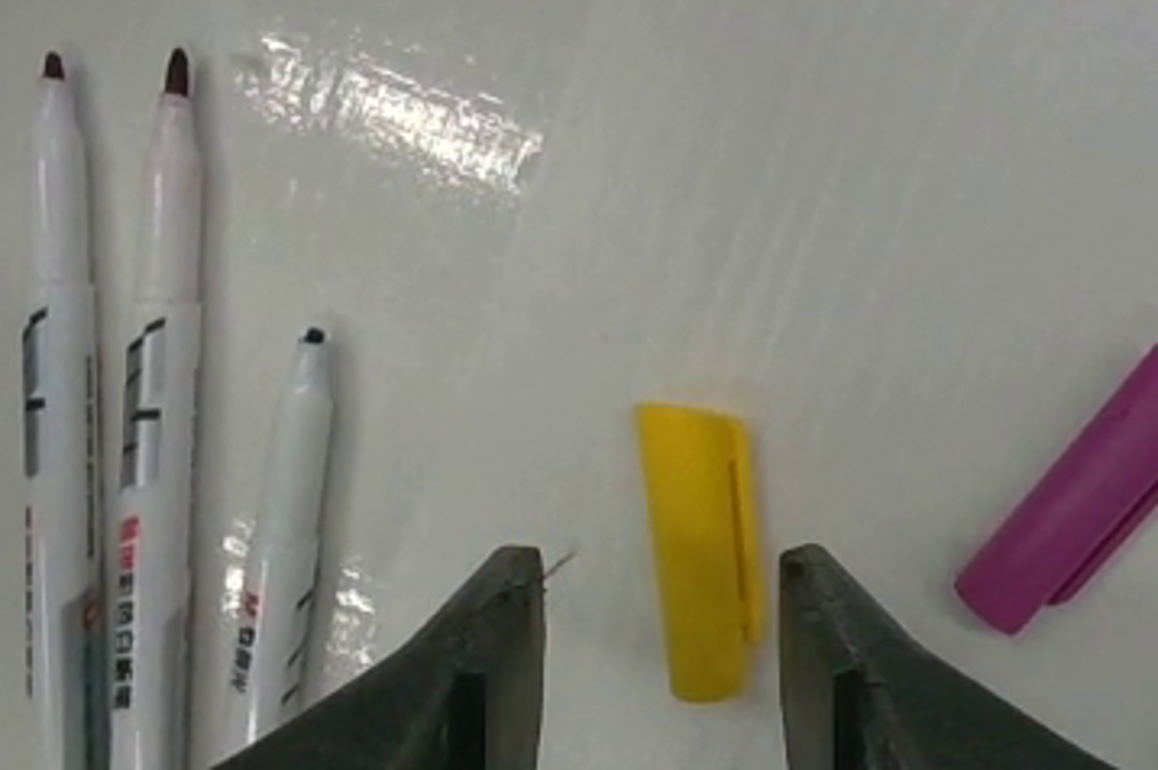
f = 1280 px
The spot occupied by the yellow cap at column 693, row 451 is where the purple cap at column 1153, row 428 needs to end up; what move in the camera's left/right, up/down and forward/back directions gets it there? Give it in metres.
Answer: 0.058 left, then 0.003 down, then 0.010 forward
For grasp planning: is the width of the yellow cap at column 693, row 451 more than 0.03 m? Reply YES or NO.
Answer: NO
